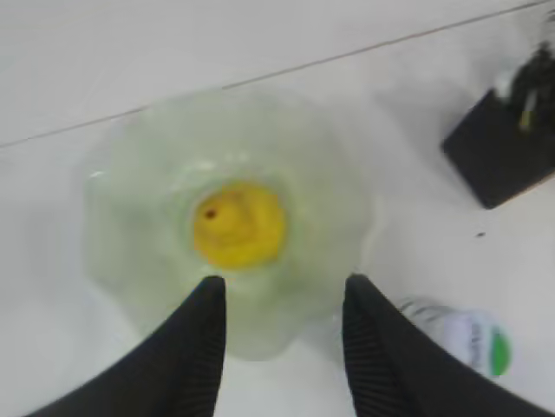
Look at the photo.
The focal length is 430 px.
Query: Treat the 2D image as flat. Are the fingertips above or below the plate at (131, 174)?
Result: Below
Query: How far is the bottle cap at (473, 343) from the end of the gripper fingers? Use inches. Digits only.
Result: 4.4
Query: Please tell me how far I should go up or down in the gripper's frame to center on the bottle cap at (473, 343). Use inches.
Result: down 2.2
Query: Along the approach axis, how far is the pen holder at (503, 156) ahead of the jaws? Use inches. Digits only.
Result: 8.8
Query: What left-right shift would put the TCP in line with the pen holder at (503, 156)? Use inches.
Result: right 6.8
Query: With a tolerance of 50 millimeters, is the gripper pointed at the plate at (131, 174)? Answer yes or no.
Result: No
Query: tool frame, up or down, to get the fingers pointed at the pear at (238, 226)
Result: down
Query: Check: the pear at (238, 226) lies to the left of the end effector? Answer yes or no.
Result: Yes
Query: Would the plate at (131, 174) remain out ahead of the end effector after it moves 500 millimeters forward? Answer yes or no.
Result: No
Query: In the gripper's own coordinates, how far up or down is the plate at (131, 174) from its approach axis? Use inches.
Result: down 1.3
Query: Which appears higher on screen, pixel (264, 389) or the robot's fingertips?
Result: The robot's fingertips
